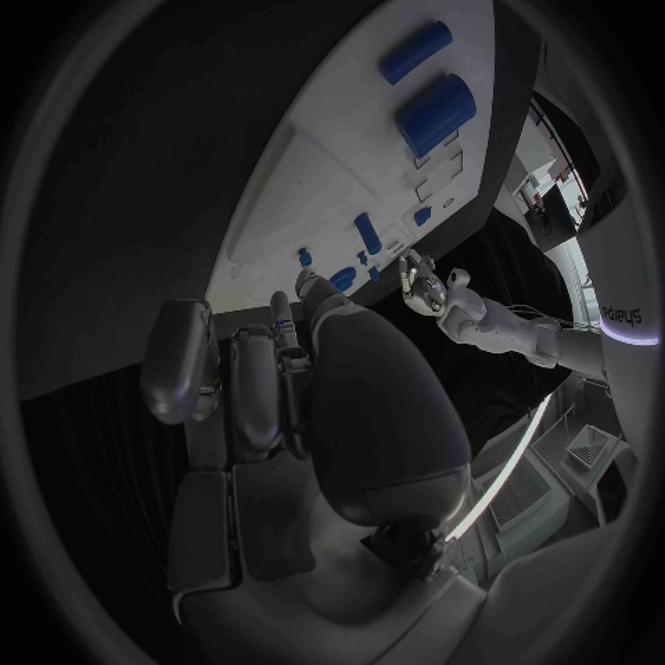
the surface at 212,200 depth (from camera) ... 112 mm
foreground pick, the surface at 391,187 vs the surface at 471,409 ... the surface at 391,187
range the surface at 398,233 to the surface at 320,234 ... 173 mm
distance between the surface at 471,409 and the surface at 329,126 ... 1351 mm
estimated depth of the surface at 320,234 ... 188 mm
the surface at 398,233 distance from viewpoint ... 290 mm
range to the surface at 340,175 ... 129 mm
